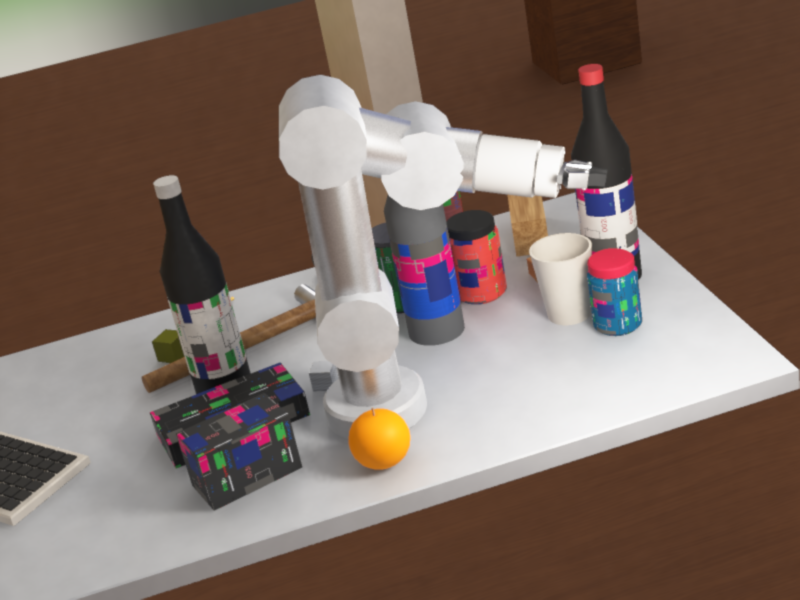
the cup at (563, 276) to the block at (168, 346) dist: 1.8 feet
Euclidean the jar at (477, 256)–the spot at (619, 301): 0.7 feet
the spot at (619, 301) depth: 5.5 feet
depth reading for the bottle at (610, 152): 5.6 feet
